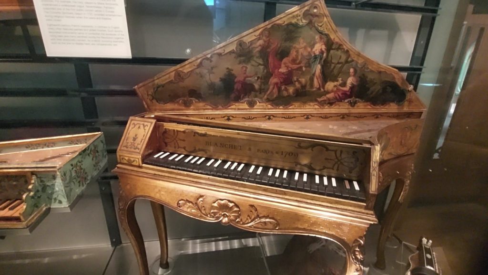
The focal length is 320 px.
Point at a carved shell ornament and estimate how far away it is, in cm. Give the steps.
Location: (228, 213)
Opposite edges: (176, 203), (279, 224)
Size in pixels = sqrt((279 - 176)**2 + (224 - 203)**2) = 105 px
Actual size ~ 32.1 cm
Depth = focal length * actual size / size in pixels = 320 * 32.1 / 105 = 97.8 cm
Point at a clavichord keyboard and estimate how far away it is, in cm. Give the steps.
Location: (261, 175)
Opposite edges: (146, 159), (362, 193)
Size in pixels = sqrt((362 - 146)**2 + (193 - 159)**2) = 219 px
Actual size ~ 68.9 cm
Depth = focal length * actual size / size in pixels = 320 * 68.9 / 219 = 100.7 cm
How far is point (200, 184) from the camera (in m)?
1.00
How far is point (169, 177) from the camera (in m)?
1.03
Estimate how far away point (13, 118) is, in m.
1.45
